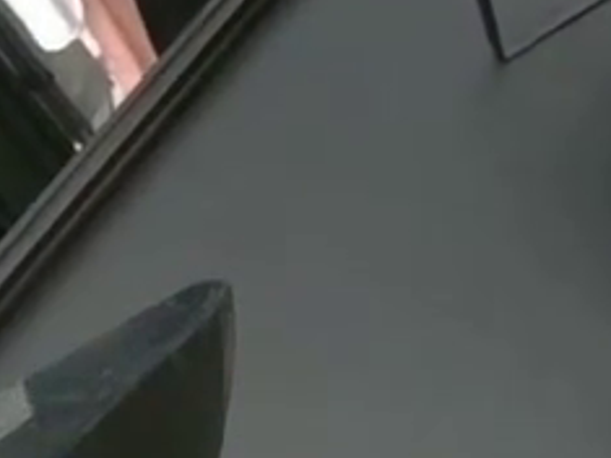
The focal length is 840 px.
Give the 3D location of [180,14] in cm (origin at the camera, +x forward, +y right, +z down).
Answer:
(146.2, -21.3, -37.2)

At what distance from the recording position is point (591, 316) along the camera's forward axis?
0.317m

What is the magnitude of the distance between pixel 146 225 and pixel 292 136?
8.4cm

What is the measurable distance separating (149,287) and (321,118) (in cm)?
11.5

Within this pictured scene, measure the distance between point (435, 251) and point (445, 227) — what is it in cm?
1.2

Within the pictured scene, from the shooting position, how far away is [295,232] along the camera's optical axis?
0.390 m

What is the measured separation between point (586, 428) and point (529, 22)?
0.648 ft

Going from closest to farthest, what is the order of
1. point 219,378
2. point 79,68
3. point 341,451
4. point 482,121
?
point 219,378
point 341,451
point 482,121
point 79,68

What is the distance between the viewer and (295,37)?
1.478 feet

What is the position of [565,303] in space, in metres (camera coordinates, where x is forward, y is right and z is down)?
(0.323, 0.101, 0.029)

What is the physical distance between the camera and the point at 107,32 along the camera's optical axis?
4.624ft

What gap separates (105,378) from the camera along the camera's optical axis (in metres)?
0.079

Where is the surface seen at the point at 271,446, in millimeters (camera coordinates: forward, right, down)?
(343, -13, 86)

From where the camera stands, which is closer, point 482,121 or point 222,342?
point 222,342

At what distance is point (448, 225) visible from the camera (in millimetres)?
360

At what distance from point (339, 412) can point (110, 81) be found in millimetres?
1270

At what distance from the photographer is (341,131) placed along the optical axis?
408 mm

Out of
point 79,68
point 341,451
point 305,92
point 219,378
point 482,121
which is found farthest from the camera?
point 79,68

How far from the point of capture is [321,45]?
0.440 m

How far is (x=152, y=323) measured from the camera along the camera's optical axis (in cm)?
9.3

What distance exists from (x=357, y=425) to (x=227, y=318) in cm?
23.8

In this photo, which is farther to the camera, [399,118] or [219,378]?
[399,118]
